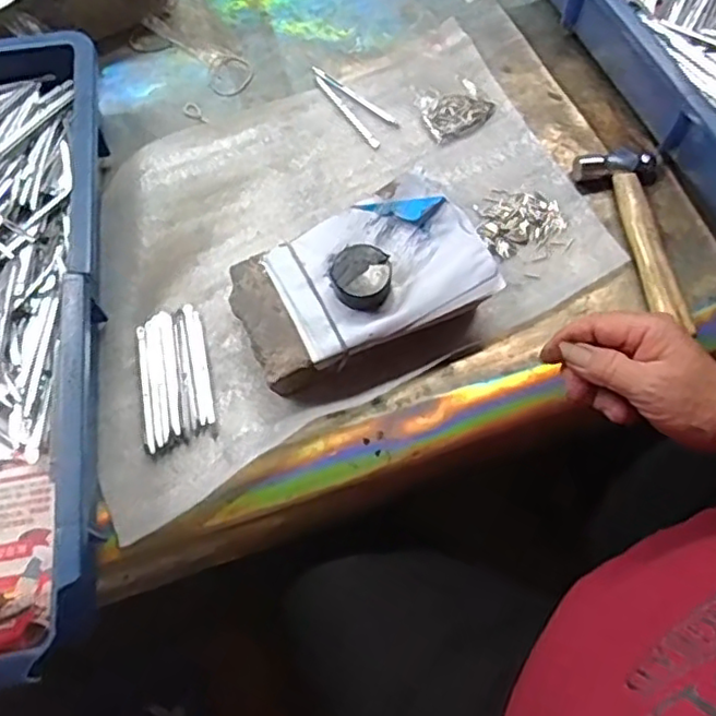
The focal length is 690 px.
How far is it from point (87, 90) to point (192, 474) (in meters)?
0.28

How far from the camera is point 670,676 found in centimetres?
28.2

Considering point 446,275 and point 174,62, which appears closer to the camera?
point 446,275

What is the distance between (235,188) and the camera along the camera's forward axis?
0.53 m

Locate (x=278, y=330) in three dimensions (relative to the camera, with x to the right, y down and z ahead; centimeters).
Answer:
(-5.1, -1.9, 45.2)

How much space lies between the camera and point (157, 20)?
570 mm

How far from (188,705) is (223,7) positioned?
631 millimetres

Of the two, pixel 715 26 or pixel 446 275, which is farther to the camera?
pixel 715 26

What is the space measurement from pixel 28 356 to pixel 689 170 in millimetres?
489

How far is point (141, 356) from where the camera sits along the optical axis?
1.580ft

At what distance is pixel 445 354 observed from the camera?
0.48 meters

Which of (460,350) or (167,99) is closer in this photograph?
(460,350)

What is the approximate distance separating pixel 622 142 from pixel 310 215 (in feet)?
0.84

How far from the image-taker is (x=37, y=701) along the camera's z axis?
65.1cm

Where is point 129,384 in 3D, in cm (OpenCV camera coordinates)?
(-15.6, 1.7, 47.8)

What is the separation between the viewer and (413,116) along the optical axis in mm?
546

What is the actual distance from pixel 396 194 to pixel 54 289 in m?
0.25

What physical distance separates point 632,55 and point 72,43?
420mm

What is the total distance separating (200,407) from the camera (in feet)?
1.55

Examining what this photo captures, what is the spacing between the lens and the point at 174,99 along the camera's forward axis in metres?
0.56

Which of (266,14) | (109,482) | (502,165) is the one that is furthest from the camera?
(266,14)

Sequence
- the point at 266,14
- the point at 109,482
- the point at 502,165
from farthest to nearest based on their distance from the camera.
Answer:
the point at 266,14, the point at 502,165, the point at 109,482

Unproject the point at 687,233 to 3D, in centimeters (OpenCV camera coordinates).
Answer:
(24.5, -9.4, 50.7)
